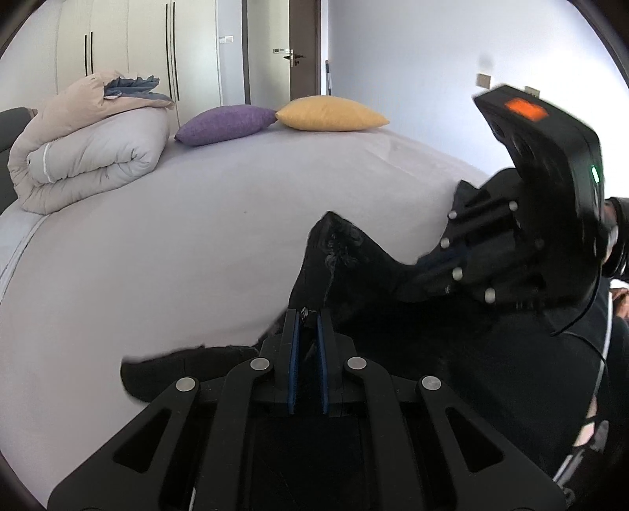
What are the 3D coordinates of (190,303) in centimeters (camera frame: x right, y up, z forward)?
(-15.1, -5.5, 28.1)

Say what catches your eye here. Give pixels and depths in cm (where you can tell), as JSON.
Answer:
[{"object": "rolled duvet", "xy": [87, 157]}, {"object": "wide bed", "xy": [157, 256], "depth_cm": 34.2}, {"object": "room door", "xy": [305, 51]}]

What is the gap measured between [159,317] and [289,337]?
0.818 feet

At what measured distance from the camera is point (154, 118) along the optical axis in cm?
55.0

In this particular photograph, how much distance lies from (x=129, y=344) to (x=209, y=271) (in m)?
0.15

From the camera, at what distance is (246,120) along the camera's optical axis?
0.72m

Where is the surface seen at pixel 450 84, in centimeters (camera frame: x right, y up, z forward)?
(107.4, 134.4, 128.1)

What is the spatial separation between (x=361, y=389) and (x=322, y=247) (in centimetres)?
8.5

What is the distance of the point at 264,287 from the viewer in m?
0.31

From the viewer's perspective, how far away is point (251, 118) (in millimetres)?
731

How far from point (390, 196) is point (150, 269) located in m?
0.47

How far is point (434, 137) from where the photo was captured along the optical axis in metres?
1.62

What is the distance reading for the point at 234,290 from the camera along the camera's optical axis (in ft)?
0.98

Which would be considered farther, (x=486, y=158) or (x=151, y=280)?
(x=486, y=158)

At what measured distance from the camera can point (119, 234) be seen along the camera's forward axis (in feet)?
1.26

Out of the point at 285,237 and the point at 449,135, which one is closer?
the point at 285,237

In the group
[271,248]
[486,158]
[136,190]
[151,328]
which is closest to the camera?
[151,328]

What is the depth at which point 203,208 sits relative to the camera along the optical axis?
1.460ft
